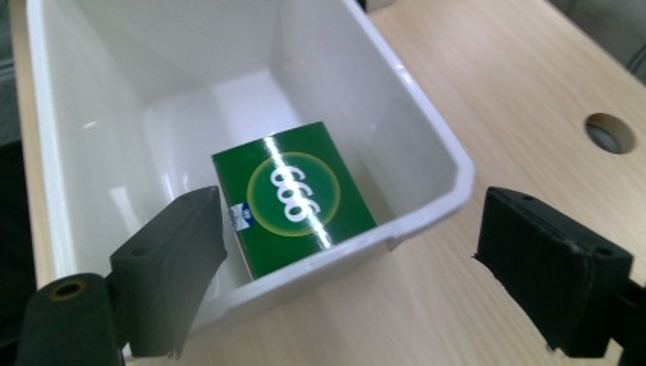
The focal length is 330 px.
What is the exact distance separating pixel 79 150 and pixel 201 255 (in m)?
0.13

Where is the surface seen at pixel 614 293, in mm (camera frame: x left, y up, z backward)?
(-58, -22, -65)

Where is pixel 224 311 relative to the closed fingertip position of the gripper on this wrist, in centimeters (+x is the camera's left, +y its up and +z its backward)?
(4.4, -4.1, -0.8)

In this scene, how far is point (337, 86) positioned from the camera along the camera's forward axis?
256mm

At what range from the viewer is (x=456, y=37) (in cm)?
37.0

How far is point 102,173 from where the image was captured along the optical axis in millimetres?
182

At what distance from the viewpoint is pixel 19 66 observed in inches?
13.28

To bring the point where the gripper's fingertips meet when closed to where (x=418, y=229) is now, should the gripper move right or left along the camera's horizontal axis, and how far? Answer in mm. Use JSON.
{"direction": "right", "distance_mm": 31}

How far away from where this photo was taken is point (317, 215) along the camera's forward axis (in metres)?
0.19

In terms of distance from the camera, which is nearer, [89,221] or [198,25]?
[89,221]

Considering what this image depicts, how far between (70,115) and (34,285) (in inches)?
9.46

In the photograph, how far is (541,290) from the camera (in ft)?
0.25

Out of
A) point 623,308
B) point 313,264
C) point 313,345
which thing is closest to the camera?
point 623,308

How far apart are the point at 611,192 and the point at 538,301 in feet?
0.96

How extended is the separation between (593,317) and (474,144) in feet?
0.86

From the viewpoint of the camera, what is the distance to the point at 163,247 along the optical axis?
6.8 centimetres

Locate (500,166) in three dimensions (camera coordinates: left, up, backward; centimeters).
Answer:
(-16.0, 1.4, -29.6)

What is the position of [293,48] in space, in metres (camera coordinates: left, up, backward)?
(0.027, 0.125, -0.308)

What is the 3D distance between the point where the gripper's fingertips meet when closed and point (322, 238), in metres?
0.07

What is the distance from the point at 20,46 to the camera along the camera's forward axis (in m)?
0.35

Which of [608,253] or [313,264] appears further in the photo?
[313,264]

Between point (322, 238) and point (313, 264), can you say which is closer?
point (313, 264)

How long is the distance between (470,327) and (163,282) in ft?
0.77

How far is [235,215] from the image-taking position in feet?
0.61

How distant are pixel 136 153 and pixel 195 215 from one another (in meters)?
0.20

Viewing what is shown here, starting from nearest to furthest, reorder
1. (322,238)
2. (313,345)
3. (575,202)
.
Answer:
(322,238) < (313,345) < (575,202)

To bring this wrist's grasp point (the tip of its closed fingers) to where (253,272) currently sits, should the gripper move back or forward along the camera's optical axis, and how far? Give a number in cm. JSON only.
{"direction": "forward", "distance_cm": 6.1}
